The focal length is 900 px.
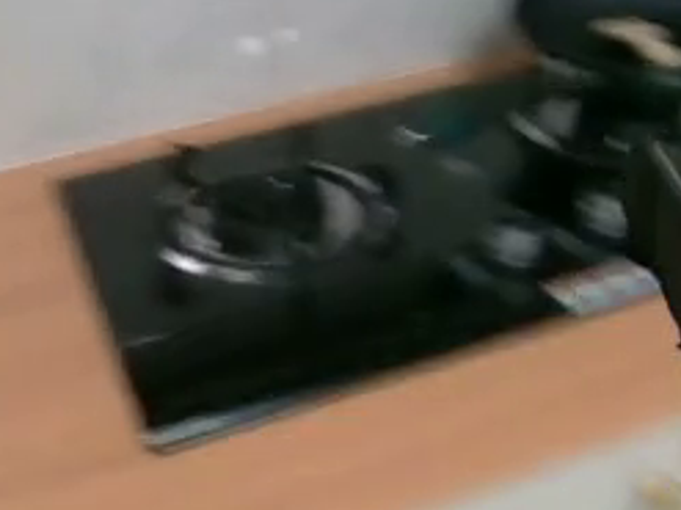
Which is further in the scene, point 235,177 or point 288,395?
point 235,177

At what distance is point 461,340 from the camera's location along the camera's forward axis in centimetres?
65.7

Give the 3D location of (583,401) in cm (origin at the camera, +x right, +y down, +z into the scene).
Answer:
(15.3, 9.3, 61.5)

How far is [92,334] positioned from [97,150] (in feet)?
1.083

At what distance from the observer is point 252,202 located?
2.531ft

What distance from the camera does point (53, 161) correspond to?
913 millimetres

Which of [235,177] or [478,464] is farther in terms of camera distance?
[235,177]

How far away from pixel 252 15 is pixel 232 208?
0.975ft

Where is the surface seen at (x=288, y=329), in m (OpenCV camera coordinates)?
(-0.041, 0.054, 0.669)

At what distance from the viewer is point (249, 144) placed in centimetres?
89.5

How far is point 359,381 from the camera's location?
0.624 meters

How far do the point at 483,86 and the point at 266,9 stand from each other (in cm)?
25.1

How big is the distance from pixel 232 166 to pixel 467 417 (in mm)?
357

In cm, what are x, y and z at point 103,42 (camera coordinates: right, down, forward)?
(-24.8, -22.1, 90.5)

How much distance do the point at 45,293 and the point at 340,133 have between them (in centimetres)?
34.6

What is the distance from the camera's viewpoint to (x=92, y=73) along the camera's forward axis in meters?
0.918

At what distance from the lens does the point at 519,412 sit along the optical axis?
60.4 cm

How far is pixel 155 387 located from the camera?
2.036 feet

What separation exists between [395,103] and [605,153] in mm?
225

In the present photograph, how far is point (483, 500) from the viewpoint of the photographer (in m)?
0.571
